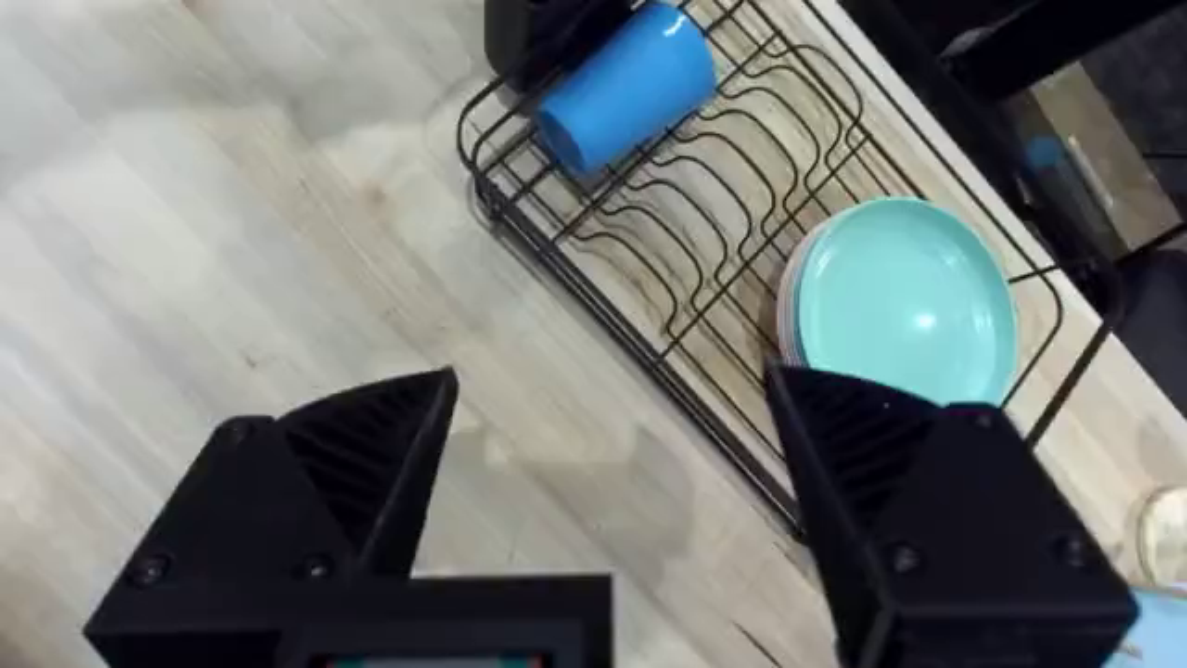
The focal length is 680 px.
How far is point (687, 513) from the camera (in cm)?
47.0
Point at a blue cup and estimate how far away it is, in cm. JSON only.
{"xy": [622, 84], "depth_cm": 41.5}
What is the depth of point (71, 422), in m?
0.385
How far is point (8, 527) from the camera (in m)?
0.371
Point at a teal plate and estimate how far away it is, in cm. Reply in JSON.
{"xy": [898, 295], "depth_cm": 48.8}
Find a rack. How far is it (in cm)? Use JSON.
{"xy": [705, 279], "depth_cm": 49.8}
